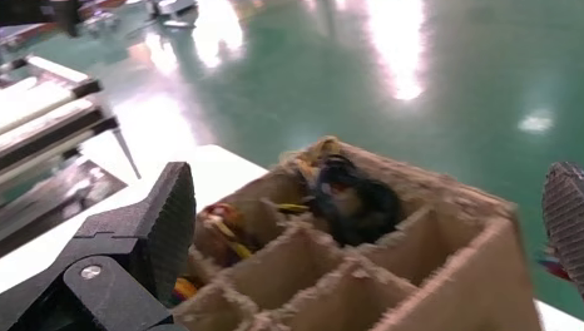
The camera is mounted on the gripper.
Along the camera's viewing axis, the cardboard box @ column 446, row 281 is 385mm out.
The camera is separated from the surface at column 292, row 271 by 528mm.
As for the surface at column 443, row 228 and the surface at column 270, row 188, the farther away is the surface at column 270, row 188.
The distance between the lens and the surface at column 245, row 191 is 584mm.
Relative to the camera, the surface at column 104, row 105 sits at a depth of 1534mm.
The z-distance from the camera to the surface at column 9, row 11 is 351mm.
